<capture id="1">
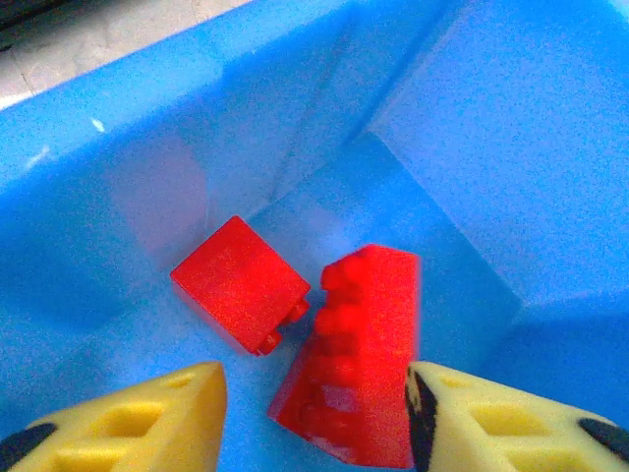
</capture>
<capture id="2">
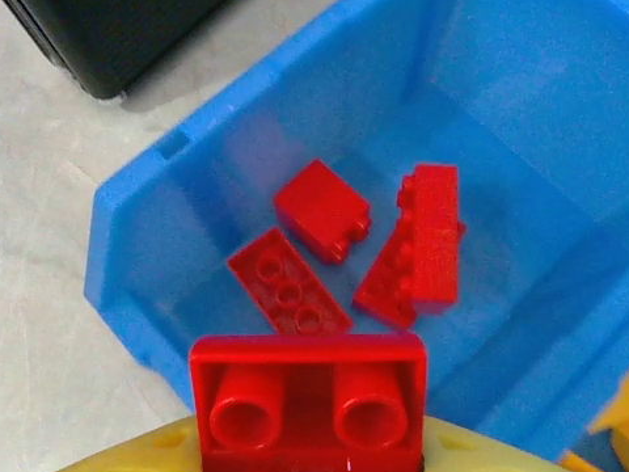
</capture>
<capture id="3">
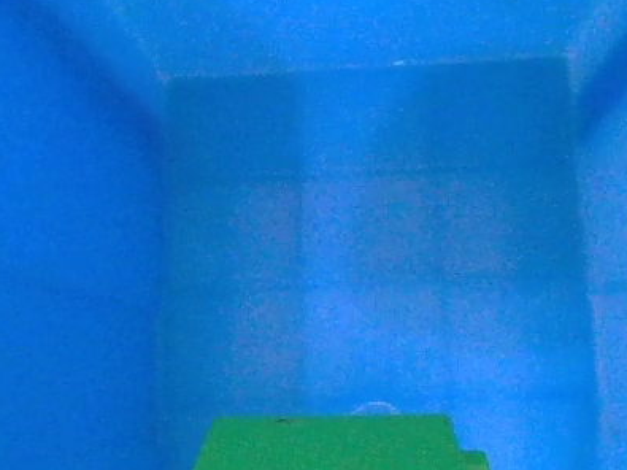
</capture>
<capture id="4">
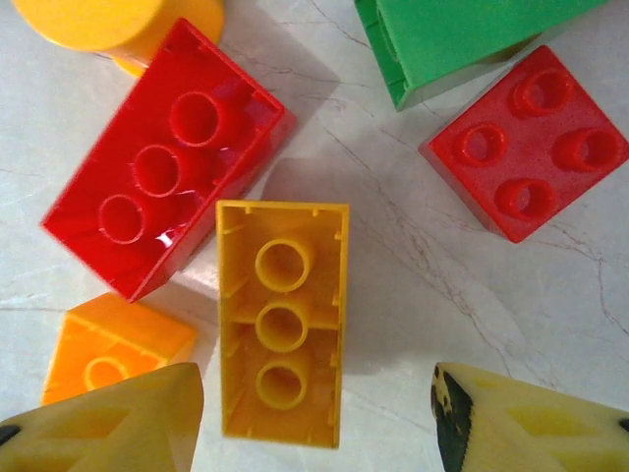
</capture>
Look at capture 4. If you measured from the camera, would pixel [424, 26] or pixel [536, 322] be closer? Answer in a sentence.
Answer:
Pixel [424, 26] sits closer.
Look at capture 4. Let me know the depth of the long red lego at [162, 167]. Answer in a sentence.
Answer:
I'd estimate 9.9 centimetres.
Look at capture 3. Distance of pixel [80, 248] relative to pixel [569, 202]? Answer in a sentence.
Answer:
I get 13.4 centimetres.
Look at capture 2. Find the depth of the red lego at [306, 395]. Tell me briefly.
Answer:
Around 7.8 centimetres.
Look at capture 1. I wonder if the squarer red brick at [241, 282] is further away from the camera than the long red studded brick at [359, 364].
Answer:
yep
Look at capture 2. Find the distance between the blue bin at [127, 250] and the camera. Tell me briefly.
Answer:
About 19.9 centimetres from the camera.
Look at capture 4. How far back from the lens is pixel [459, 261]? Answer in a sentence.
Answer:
Its depth is about 11.0 centimetres.
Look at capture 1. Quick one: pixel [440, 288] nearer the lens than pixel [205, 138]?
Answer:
nope
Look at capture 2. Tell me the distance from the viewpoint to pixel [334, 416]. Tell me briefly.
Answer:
About 6.9 centimetres.
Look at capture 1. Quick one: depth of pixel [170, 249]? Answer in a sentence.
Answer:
It's 12.9 centimetres away.
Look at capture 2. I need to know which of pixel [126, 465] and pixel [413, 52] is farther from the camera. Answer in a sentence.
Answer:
I'd go with pixel [413, 52].
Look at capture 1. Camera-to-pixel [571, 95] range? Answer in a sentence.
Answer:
It's about 13.0 centimetres away.
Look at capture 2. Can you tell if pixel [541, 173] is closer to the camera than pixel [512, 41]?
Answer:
nope
